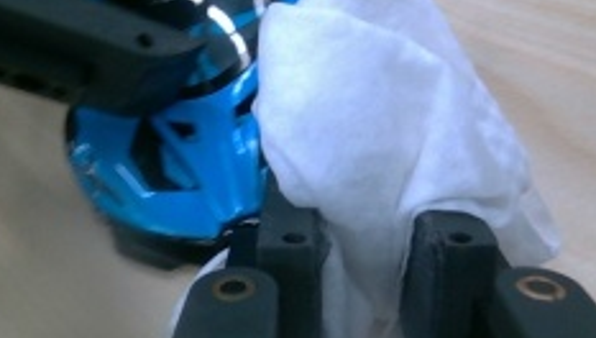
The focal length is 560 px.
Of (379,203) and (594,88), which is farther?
(594,88)

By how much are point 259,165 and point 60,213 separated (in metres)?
0.067

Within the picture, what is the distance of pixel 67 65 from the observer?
0.325 ft

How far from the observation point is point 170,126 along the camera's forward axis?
0.387ft

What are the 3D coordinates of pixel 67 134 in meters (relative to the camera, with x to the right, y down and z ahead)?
(-0.050, -0.007, 0.120)

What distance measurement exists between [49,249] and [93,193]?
3.3 centimetres

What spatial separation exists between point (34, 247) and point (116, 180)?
4.2 centimetres

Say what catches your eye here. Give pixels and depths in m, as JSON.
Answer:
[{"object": "crumpled white wipe", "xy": [377, 129], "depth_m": 0.084}]

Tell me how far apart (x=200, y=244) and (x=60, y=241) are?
4.7 centimetres

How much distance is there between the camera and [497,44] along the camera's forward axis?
0.430 ft

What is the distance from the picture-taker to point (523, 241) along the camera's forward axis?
8.8 centimetres

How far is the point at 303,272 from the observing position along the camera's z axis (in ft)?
0.240

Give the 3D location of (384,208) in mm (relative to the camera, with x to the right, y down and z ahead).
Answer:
(13, 6, 84)

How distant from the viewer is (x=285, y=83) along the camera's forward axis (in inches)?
3.41

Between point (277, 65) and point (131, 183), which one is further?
point (131, 183)

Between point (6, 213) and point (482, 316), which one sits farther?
point (6, 213)

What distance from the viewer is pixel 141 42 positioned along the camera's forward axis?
0.332 feet

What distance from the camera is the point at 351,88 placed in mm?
85
